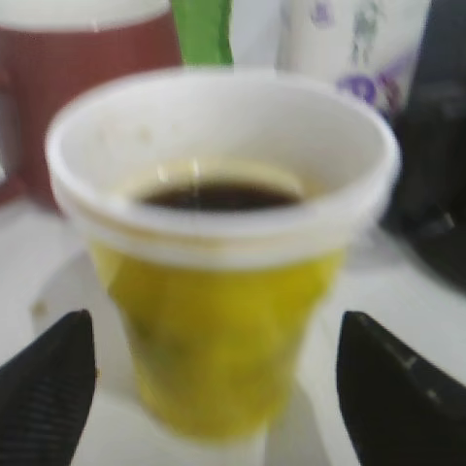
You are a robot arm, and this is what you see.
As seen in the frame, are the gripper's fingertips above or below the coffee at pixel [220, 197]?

below

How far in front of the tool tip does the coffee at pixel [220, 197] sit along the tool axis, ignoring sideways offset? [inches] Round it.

1 inch

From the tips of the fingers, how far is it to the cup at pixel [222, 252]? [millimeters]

55 millimeters

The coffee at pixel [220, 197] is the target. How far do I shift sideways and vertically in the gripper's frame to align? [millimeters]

2 millimeters to the right; 35 millimeters up

